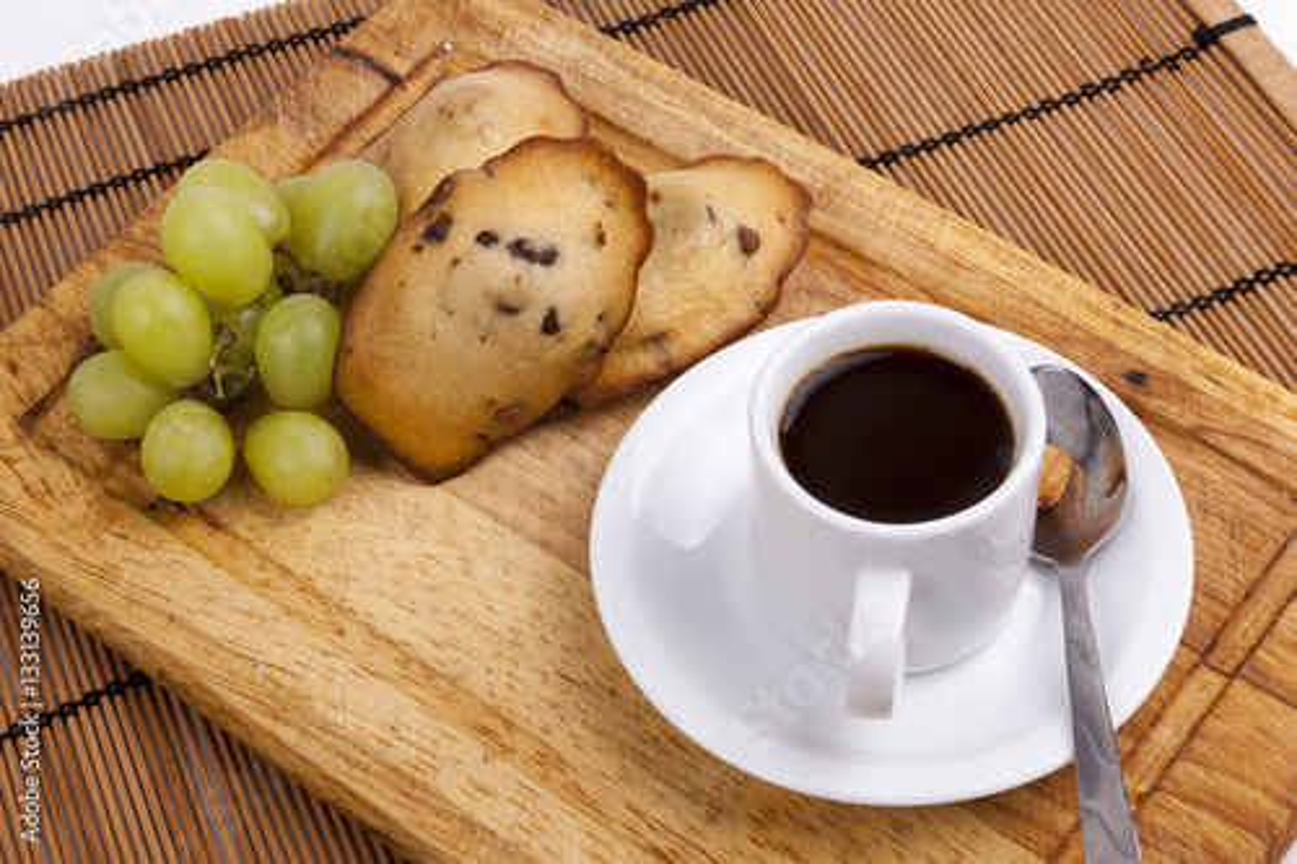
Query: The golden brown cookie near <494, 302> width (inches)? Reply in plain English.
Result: About 2.1 inches across.
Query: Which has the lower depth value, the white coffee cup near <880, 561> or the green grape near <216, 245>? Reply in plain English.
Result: The white coffee cup, by the look of it.
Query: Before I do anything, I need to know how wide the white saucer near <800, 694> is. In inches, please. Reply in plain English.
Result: Something like 4.5 inches.
